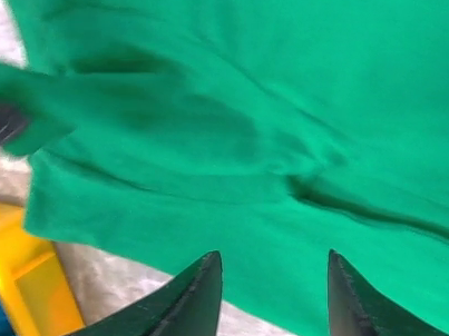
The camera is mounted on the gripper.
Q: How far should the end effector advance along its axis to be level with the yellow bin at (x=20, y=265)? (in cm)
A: 10.8 cm
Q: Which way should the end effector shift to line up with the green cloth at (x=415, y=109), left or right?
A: right
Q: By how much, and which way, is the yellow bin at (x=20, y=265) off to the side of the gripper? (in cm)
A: 21.4 cm to the left
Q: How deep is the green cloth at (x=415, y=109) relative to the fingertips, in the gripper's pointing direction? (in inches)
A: 3.0 in
